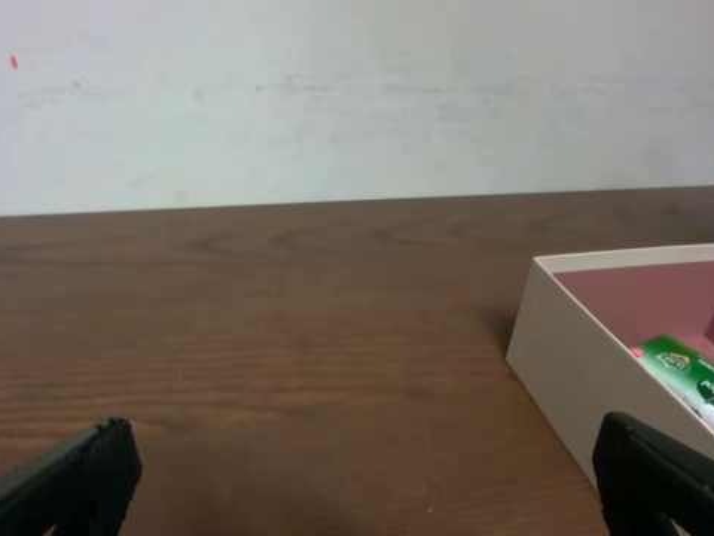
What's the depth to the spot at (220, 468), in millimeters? Around 283 mm
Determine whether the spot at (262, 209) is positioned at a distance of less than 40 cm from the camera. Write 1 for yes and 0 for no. 0
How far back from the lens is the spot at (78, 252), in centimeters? Around 47.9 cm
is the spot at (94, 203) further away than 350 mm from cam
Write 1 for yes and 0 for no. 1
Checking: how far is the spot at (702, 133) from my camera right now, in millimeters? Around 659 mm
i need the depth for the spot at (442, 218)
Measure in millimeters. Around 590 mm
